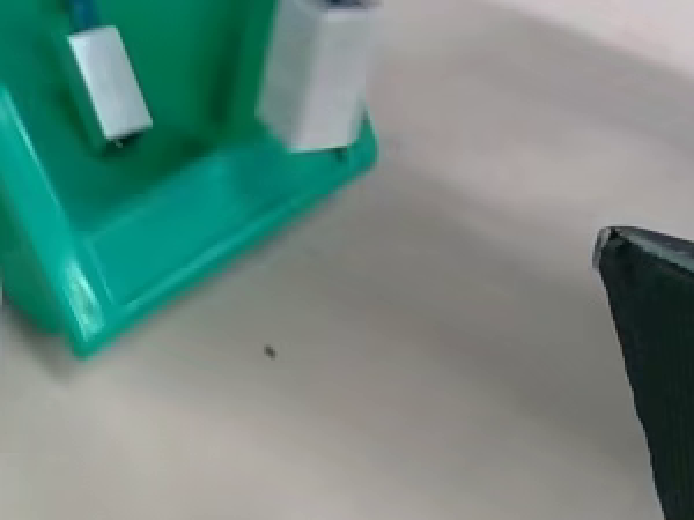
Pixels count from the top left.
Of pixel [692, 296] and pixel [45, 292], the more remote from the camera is pixel [45, 292].
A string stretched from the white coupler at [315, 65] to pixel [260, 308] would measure 2.9 inches.
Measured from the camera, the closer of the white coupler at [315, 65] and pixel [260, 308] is the white coupler at [315, 65].
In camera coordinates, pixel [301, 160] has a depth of 10.8 inches.
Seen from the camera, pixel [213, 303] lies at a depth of 10.3 inches.
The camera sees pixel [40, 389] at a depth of 8.9 inches.
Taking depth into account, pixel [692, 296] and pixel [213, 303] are 7.4 inches apart.
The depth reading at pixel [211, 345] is 9.8 inches.
